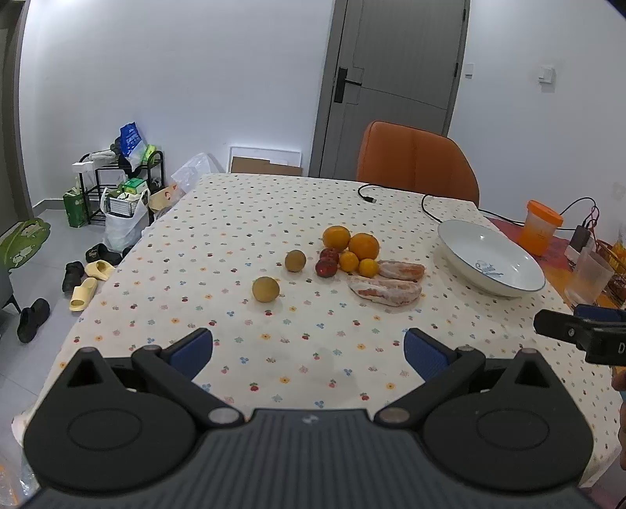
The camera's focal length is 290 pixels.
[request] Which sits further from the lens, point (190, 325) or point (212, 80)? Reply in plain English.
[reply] Point (212, 80) is more distant.
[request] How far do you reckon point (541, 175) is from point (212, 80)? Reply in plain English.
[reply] I'd say 186.9 centimeters.
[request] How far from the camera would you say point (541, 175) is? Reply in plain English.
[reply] Roughly 92.0 centimeters from the viewpoint.
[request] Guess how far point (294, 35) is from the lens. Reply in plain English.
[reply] Somewhere near 137.2 centimeters.
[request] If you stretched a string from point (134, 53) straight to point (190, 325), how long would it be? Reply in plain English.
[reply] Looks like 208.6 centimeters.
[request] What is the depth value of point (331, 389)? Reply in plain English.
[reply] 22.2 centimeters.
